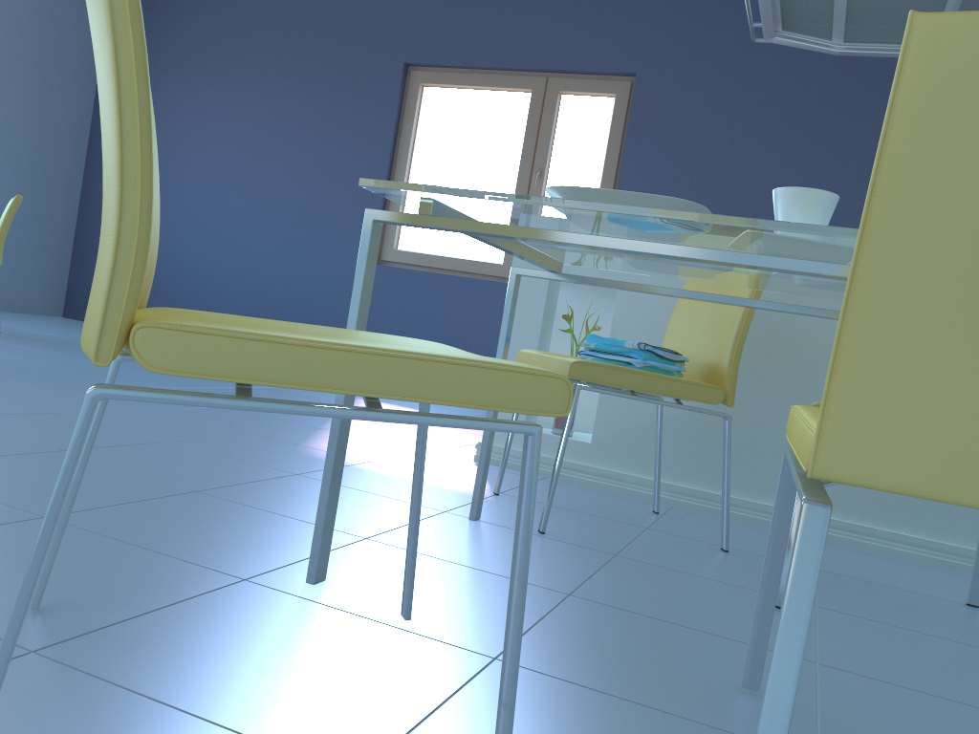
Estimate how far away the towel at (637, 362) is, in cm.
202.7
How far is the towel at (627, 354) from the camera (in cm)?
202.9
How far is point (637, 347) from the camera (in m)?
2.011
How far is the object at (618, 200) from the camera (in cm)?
118.4
